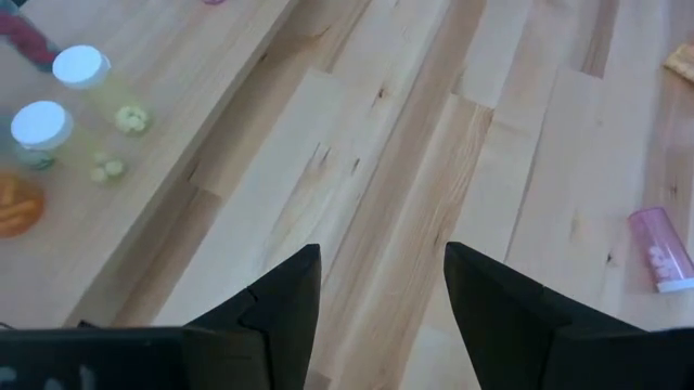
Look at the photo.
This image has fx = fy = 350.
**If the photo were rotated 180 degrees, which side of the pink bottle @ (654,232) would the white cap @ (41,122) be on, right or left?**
Right.

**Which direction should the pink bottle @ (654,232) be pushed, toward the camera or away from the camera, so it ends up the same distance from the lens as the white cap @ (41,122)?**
Toward the camera.

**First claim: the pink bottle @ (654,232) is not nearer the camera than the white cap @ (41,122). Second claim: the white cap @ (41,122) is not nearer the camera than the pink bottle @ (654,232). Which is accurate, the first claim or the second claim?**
The first claim.

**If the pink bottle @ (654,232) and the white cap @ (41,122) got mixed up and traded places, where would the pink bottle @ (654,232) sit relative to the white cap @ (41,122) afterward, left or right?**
Left.

